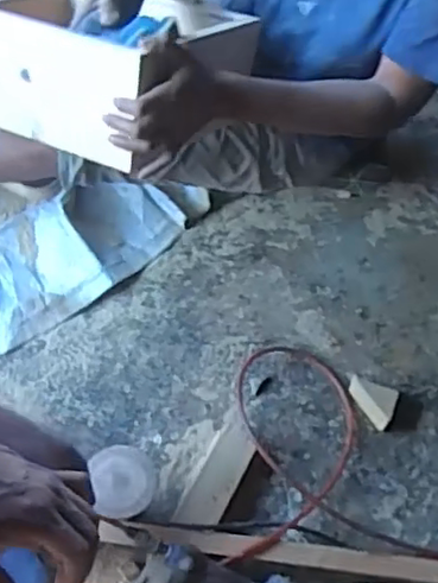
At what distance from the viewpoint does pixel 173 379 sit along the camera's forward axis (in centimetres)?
118.0

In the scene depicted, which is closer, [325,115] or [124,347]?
[325,115]

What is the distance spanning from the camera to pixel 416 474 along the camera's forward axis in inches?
44.74

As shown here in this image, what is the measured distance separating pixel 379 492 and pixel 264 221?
0.487 m

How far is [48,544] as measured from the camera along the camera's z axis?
1.771 feet

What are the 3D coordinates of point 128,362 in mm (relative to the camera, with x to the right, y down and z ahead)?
(-141, 110, 1180)

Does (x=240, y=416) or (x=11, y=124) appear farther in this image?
(x=240, y=416)

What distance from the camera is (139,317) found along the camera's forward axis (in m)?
1.221

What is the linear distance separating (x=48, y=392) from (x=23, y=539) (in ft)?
2.031

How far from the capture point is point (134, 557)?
1035 mm

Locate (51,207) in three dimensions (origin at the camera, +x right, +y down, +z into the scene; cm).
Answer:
(-28.8, -14.5, 128.3)

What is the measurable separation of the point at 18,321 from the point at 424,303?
2.183ft

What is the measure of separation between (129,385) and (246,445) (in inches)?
7.86

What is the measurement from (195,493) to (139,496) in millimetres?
124

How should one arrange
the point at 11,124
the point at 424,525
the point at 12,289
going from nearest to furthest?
1. the point at 11,124
2. the point at 424,525
3. the point at 12,289

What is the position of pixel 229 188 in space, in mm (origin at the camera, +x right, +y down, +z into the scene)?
(16, -164, 1192)

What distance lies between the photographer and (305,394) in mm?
1181

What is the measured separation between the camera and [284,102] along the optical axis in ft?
3.134

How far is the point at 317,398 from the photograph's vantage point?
1180mm

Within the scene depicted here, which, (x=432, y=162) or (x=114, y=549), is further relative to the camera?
(x=432, y=162)

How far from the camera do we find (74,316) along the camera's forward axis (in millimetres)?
1205

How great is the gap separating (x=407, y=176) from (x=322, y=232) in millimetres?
230

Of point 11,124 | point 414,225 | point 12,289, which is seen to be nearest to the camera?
point 11,124
